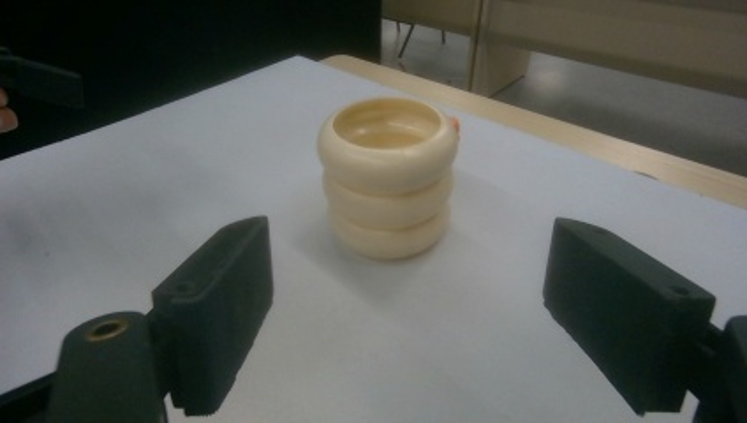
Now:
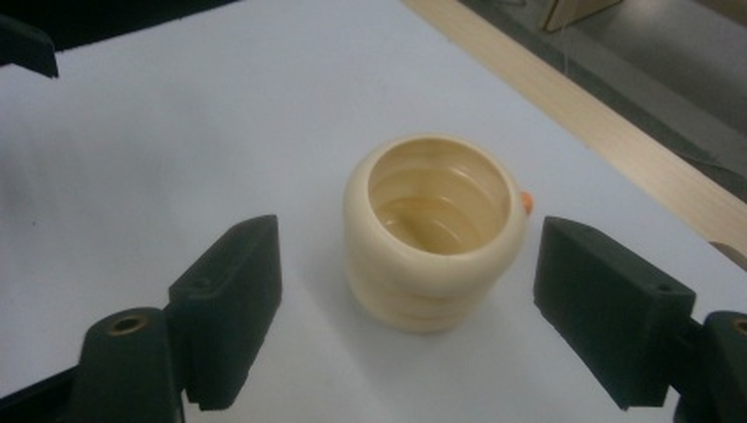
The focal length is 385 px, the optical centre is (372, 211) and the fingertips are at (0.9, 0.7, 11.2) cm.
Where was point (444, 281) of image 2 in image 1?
[405, 172]
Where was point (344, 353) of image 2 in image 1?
[341, 288]
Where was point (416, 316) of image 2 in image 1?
[394, 229]
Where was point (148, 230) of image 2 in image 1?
[151, 242]
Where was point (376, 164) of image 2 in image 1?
[336, 117]
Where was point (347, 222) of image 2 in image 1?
[324, 158]
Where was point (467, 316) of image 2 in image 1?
[440, 242]
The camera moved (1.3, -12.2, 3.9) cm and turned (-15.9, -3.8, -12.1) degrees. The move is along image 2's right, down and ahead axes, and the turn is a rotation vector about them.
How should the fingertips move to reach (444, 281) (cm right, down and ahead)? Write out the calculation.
Match in image 1: (405, 172)
Lens distortion: small
With the camera's turn undone = (405, 172) rotated by (15.9, 3.8, 12.1) degrees = (454, 69)
Disparity in y = 69 - 281 = -212 px
Pixels from centre = 69 - 211 = -142 px
Depth = (focal length * move down - pixels from centre * move ahead) / disparity = (385 * (-12.2) - (-142) * 3.9) / (-212) = (-4697 - (-553.8)) / (-212) = -4143.2 / (-212) = 19.5 cm
Right of the camera = (x - centre x) * depth / focal length = (444 - 372) * 19.5 / 385 = 3.6 cm
Down from the camera = (y - centre y) * depth / focal length = (281 - 211) * 19.5 / 385 = 3.5 cm
Offset = (right, down, depth) - fingertips = (3.6, 3.5, 19.5) - (0.9, 0.7, 11.2) = (2.7, 2.8, 8.3) cm
Between the fingers? no
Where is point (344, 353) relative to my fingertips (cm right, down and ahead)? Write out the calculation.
Match in image 1: (341, 288)
Lens distortion: small
With the camera's turn undone = (341, 288) rotated by (15.9, 3.8, 12.1) degrees = (363, 175)
Disparity in y = 175 - 353 = -178 px
Pixels from centre = 175 - 211 = -36 px
Depth = (focal length * move down - pixels from centre * move ahead) / disparity = (385 * (-12.2) - (-36) * 3.9) / (-178) = (-4697 - (-140.4)) / (-178) = -4556.6 / (-178) = 25.6 cm
Right of the camera = (x - centre x) * depth / focal length = (344 - 372) * 25.6 / 385 = -1.9 cm
Down from the camera = (y - centre y) * depth / focal length = (353 - 211) * 25.6 / 385 = 9.4 cm
Offset = (right, down, depth) - fingertips = (-1.9, 9.4, 25.6) - (0.9, 0.7, 11.2) = (-2.8, 8.7, 14.4) cm
Between the fingers? no
